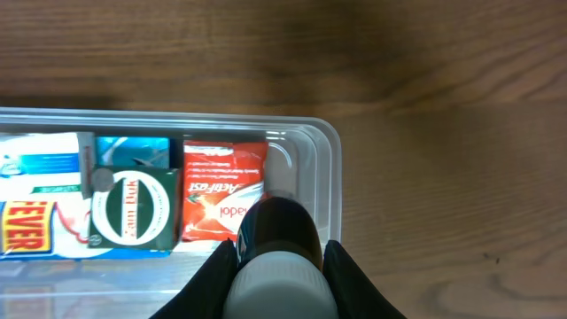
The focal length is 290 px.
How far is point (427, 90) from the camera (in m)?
0.294
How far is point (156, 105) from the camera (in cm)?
26.6
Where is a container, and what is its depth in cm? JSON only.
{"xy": [87, 288], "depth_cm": 26.4}
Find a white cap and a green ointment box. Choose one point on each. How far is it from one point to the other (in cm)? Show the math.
White cap: at (280, 291), depth ~ 6.6 cm
Green ointment box: at (135, 211), depth ~ 21.3 cm
Difference across the image ~ 10.9 cm
Depth difference = 21.3 - 6.6 = 14.7 cm
Distance = sqrt(difference across the image**2 + depth difference**2) = sqrt(10.9**2 + 14.7**2) = 18.3 cm
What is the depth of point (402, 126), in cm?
29.3
